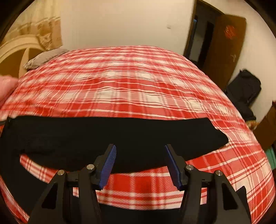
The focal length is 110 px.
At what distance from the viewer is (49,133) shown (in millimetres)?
208

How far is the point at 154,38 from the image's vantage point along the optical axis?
1.652 meters

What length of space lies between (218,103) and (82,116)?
55.0cm

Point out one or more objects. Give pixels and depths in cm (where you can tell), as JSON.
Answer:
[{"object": "black bag", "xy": [245, 88]}, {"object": "red plaid bed", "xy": [129, 82], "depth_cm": 40.7}, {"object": "brown door", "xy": [224, 46]}]

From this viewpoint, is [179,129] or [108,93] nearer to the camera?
[179,129]

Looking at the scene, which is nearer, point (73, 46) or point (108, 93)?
point (108, 93)

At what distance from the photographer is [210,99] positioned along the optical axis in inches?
15.70

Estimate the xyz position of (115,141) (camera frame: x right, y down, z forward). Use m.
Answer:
(-0.052, 0.050, 0.226)

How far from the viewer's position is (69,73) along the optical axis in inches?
18.41

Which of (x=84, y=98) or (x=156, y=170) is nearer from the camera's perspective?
(x=156, y=170)

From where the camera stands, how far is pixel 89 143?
0.214 metres

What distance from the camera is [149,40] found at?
5.535 feet

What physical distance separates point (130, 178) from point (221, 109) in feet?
1.478

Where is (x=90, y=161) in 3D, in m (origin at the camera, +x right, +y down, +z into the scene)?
(-0.096, 0.086, 0.184)

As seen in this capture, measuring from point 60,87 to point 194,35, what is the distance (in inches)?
160.61

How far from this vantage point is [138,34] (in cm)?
157.4

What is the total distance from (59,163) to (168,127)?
0.917ft

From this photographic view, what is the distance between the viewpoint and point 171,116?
302 millimetres
